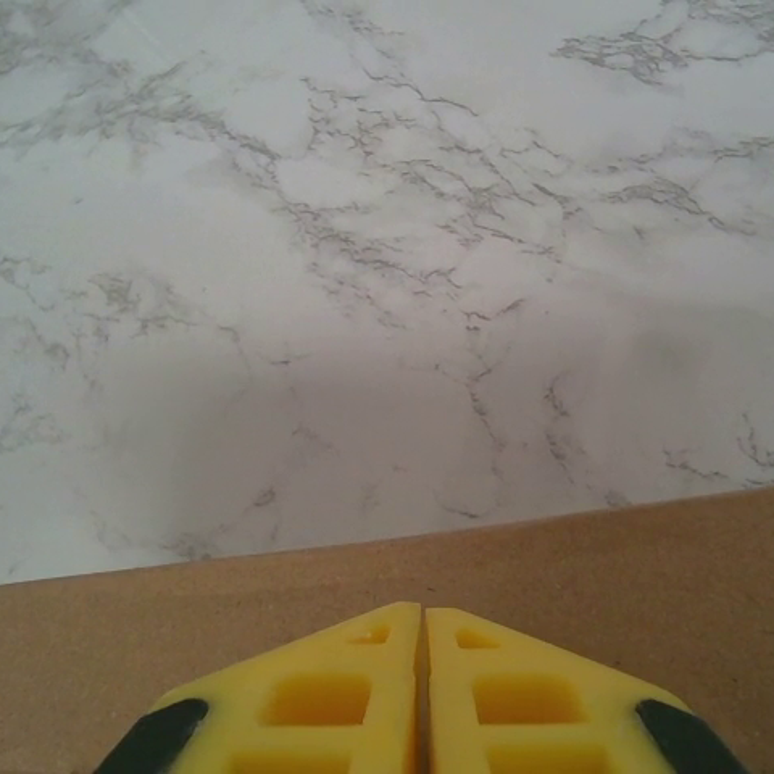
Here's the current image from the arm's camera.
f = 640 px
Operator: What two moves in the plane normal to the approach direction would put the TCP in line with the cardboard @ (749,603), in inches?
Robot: 1.9 to the right and 0.1 up
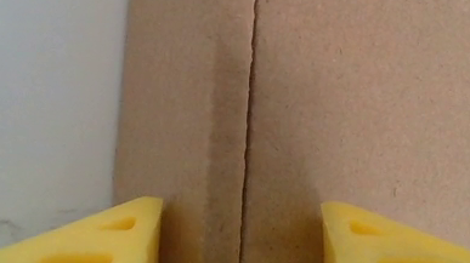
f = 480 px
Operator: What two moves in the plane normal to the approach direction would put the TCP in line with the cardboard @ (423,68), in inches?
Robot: 1.7 to the right and 0.7 up
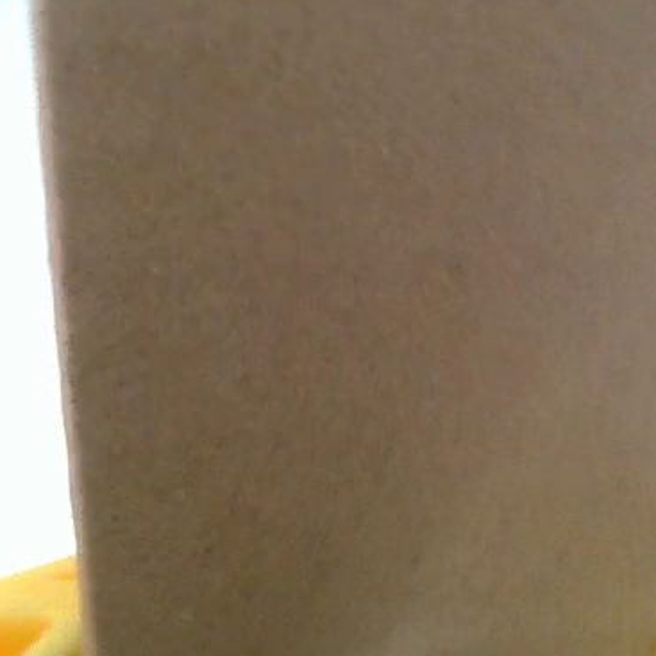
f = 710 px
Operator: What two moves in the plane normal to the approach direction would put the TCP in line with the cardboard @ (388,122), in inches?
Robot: 0.0 to the right and 2.4 up
